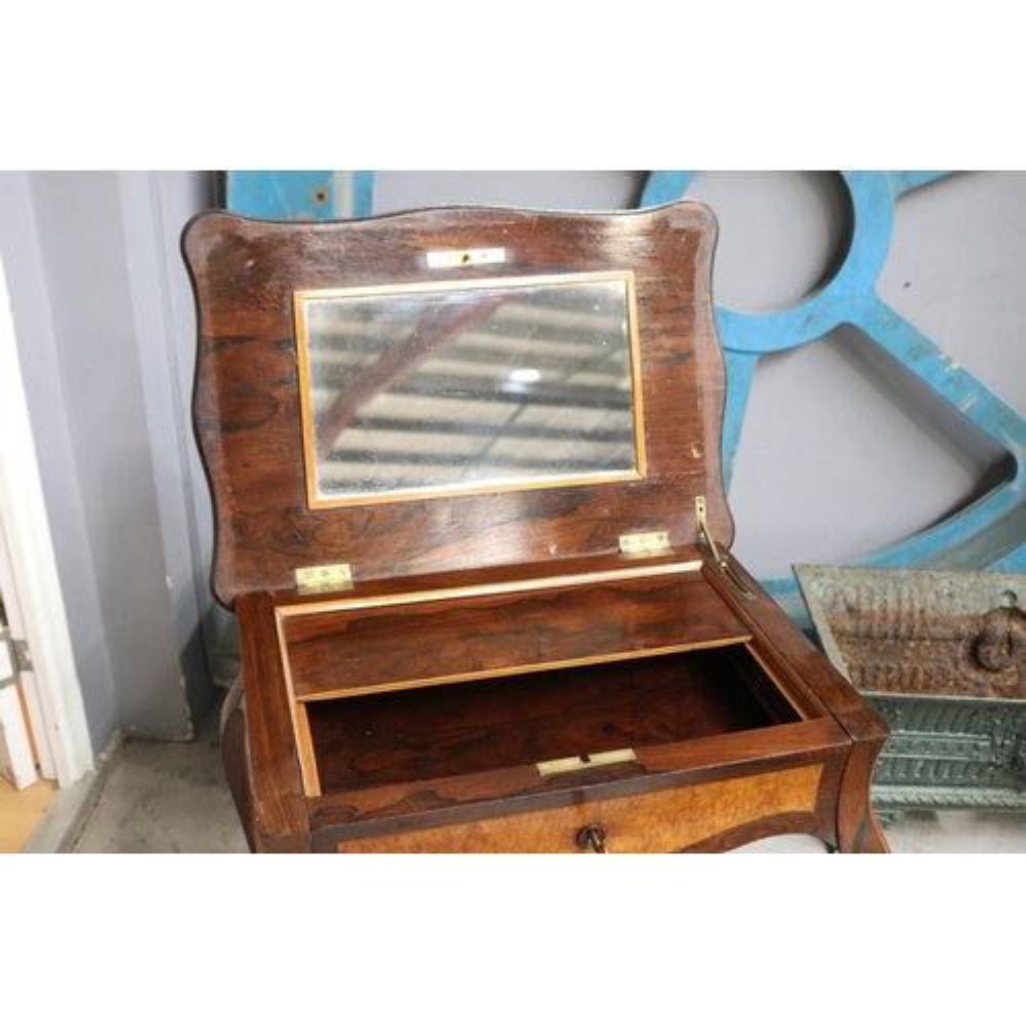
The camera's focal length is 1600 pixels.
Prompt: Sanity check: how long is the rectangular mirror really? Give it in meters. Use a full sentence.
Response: The length of the rectangular mirror is about 0.34 metres.

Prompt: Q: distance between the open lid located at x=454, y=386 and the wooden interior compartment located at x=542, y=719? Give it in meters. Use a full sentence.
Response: From the open lid located at x=454, y=386 to the wooden interior compartment located at x=542, y=719 it is 0.35 metres.

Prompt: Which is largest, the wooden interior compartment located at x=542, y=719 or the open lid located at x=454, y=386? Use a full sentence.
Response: When sizing up the wooden interior compartment located at x=542, y=719 and the open lid located at x=454, y=386, the larger one is the open lid.

